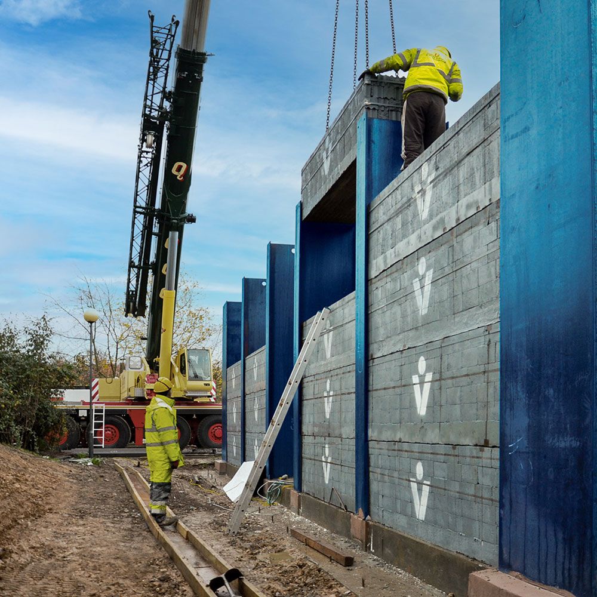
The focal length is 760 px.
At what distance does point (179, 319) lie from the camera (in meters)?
41.5

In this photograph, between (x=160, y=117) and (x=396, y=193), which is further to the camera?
(x=160, y=117)

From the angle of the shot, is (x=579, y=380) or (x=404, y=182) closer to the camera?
(x=579, y=380)

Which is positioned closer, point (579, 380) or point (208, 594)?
point (579, 380)

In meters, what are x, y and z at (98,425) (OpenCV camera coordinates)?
(-6.66, 4.23, 25.19)

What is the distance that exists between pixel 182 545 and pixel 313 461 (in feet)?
7.61

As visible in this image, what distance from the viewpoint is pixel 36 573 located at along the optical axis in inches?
257

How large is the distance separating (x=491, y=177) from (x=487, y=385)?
1367 mm

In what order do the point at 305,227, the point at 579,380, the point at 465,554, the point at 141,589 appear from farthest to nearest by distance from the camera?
the point at 305,227 > the point at 141,589 > the point at 465,554 > the point at 579,380

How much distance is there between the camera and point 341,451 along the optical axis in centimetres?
840

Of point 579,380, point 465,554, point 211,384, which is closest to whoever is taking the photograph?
point 579,380

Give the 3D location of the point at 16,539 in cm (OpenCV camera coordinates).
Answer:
(-291, 249, 778)

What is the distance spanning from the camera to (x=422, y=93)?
25.0ft

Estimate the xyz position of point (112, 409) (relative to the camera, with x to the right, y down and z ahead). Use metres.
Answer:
(-6.17, 3.68, 25.08)

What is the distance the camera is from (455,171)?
562 cm

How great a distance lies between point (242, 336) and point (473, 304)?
11.0 m

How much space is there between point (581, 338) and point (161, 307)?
16.3 metres

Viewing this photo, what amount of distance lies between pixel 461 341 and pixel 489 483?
1.02 m

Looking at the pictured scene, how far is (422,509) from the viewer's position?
5977mm

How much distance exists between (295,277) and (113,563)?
5.04 m

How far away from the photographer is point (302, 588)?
5895 mm

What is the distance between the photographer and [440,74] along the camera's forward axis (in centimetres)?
785

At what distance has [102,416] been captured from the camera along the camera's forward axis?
986 inches
